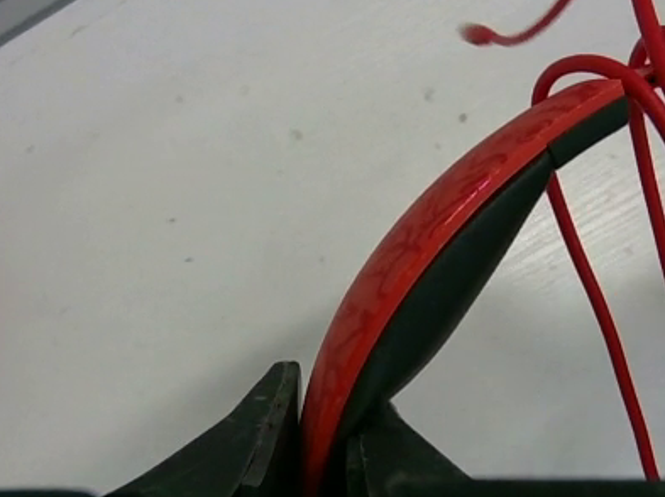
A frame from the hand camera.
The camera is separated from the point at x=232, y=239 by 433 mm.
The point at x=119, y=305 and the point at x=10, y=134 sit about 138 mm from each other.
Measured from the camera, the point at x=450, y=29 is 442 mm away.
Seen from the camera, the point at x=51, y=4 lies at a depth of 472 mm.
The point at x=29, y=34 sits 462 mm from the camera.
Along the camera's viewing axis, the point at x=43, y=132 is 452 mm out.
The point at x=450, y=29 and the point at x=43, y=132 are 279 mm apart.
From the viewpoint of this photo, the point at x=10, y=134 is 454 mm away.
